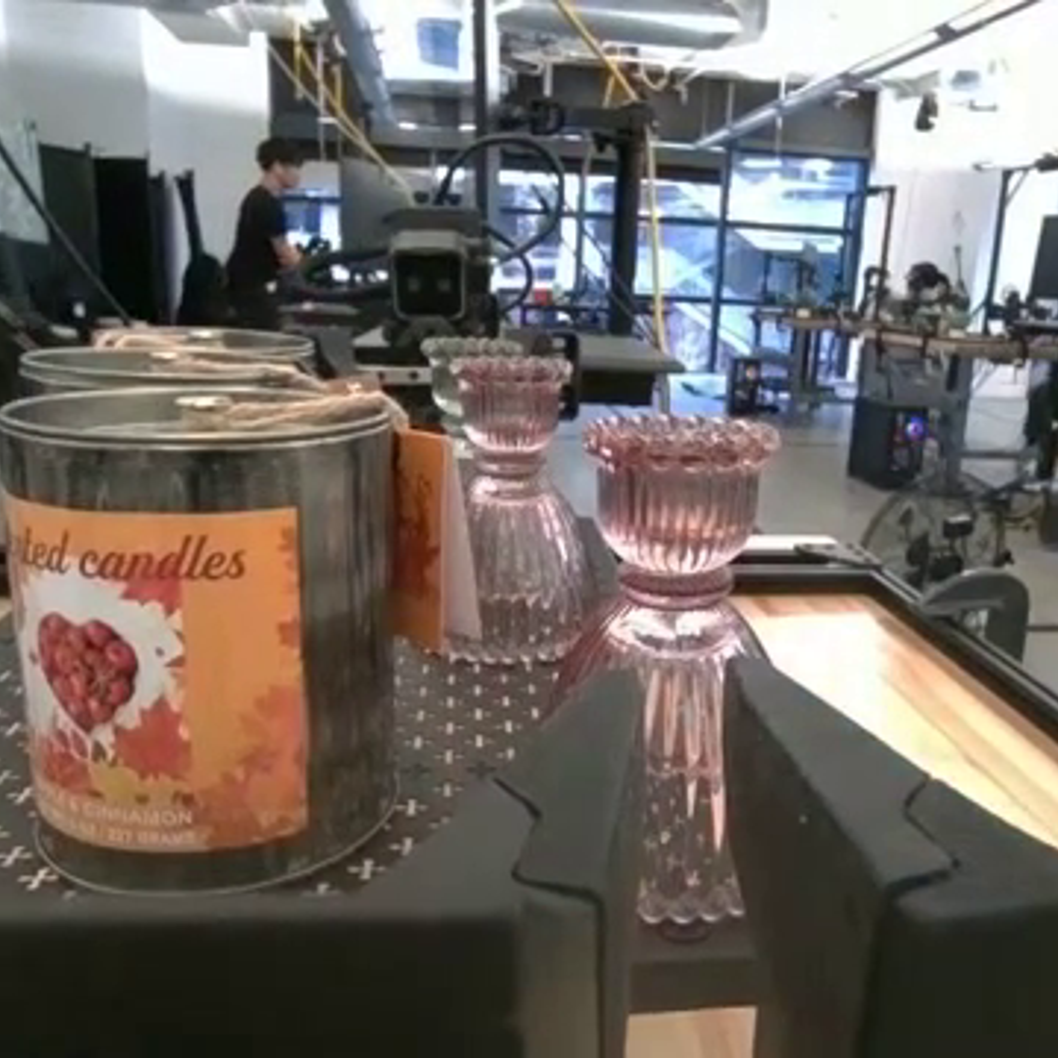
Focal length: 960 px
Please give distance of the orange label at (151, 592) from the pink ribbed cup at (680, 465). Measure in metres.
I get 0.102 m.
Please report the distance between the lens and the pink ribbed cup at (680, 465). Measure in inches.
It's 7.1 in away.
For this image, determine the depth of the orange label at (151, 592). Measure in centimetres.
About 17.7 cm from the camera.
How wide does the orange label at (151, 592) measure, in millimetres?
54 mm, roughly.
